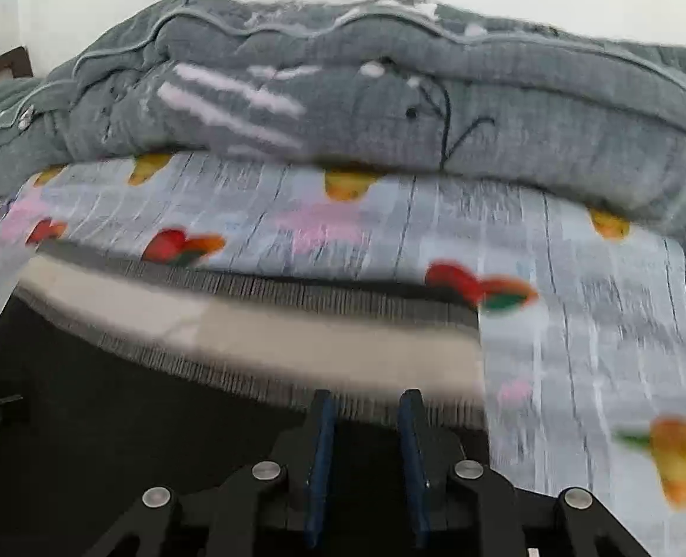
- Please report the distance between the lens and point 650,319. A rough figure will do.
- 206 mm
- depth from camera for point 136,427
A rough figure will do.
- 117 mm
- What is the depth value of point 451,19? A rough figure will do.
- 258 mm
